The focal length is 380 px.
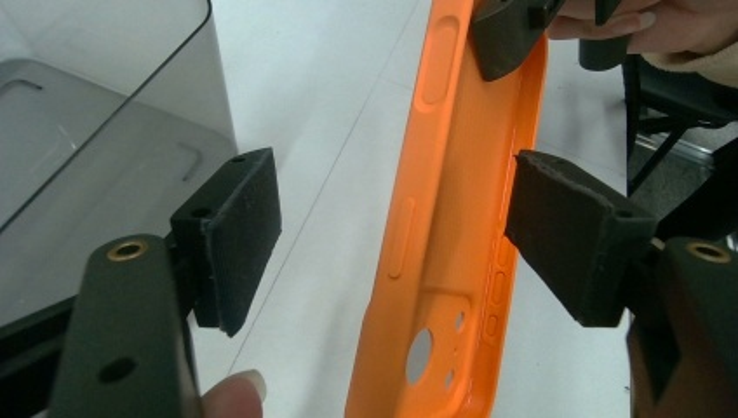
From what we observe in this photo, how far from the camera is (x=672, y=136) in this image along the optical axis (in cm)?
102.0

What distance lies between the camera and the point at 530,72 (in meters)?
0.154

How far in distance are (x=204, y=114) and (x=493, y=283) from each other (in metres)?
0.149

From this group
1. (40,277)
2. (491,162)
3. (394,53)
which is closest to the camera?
(40,277)

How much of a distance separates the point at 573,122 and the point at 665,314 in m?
0.282

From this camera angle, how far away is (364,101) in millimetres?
272

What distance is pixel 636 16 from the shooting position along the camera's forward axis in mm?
192

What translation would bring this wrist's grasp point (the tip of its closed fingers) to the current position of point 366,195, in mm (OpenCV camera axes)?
(-6, -4, 128)

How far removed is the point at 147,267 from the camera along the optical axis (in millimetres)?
67

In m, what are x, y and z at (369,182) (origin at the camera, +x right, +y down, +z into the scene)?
(0.001, -0.017, 0.241)

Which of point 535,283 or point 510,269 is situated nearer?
point 510,269

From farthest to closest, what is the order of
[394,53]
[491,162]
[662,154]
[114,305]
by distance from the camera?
1. [662,154]
2. [394,53]
3. [491,162]
4. [114,305]

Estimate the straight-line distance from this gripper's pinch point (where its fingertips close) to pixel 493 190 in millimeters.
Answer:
64

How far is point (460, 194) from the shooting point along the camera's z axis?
132 millimetres

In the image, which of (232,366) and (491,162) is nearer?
(491,162)

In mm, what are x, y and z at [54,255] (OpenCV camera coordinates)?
(-98, 14, 117)

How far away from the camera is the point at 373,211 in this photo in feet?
0.758

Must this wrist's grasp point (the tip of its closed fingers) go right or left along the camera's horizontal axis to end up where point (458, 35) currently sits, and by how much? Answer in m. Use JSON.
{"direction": "right", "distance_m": 0.019}

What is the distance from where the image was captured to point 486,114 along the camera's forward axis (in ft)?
0.448

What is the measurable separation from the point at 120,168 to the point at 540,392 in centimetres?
21.9

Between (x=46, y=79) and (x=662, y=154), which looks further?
(x=662, y=154)

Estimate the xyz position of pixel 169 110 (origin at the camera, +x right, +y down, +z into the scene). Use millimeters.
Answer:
(-77, -38, 144)

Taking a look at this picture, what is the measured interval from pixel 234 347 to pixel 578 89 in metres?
0.330

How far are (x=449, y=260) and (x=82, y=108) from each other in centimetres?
23.8

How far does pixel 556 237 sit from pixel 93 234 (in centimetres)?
14.5

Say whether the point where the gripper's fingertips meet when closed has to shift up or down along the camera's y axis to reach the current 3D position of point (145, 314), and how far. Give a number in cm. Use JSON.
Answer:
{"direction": "down", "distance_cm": 2.1}

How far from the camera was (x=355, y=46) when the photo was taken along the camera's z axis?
29.9 centimetres
